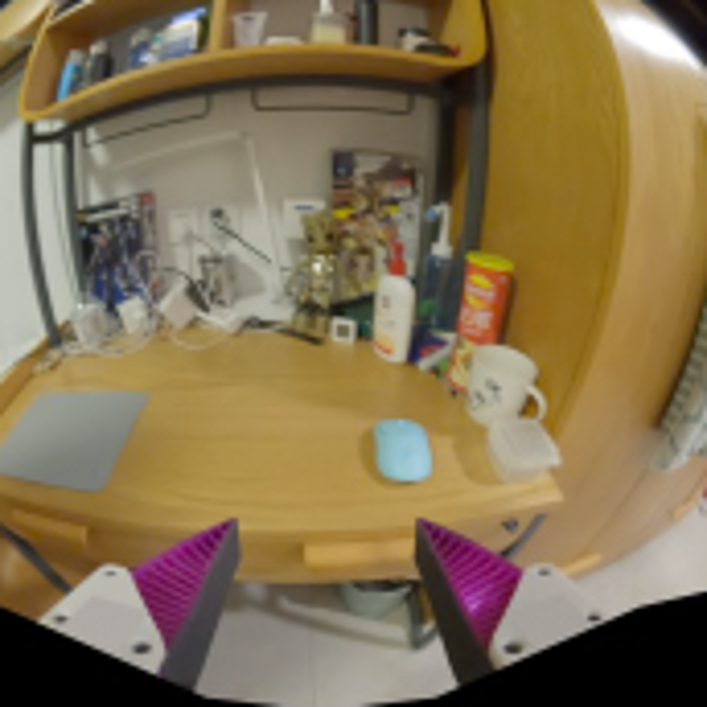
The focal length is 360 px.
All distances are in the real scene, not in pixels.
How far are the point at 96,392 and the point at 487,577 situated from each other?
626 millimetres

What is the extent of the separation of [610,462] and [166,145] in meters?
1.097

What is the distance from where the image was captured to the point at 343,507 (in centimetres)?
35.2

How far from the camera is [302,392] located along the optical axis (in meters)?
0.534

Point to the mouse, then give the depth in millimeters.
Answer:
[400,450], 397 millimeters

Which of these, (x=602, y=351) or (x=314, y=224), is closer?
(x=602, y=351)

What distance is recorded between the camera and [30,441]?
368 mm

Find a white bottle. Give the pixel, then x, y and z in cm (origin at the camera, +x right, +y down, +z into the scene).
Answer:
[392,314], at (6.4, -6.4, 58.1)

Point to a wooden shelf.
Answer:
(252, 71)

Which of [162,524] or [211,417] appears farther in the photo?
[211,417]

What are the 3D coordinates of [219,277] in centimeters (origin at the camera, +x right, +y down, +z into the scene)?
(-28.2, -16.8, 72.5)

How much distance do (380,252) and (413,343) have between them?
23.7 centimetres

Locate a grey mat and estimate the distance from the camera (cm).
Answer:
[67, 441], 38.6 cm

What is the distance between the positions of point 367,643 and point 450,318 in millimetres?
869

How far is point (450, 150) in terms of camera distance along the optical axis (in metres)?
0.686

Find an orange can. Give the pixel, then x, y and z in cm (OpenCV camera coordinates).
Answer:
(487,302), at (18.9, -7.5, 48.1)

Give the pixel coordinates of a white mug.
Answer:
(499, 384)

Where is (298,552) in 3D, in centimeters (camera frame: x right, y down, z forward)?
(-5.6, 21.1, 33.7)

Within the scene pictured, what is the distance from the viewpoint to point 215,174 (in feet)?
2.290

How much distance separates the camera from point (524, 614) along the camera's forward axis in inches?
2.73

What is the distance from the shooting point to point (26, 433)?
0.381m

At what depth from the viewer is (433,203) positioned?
0.757 metres
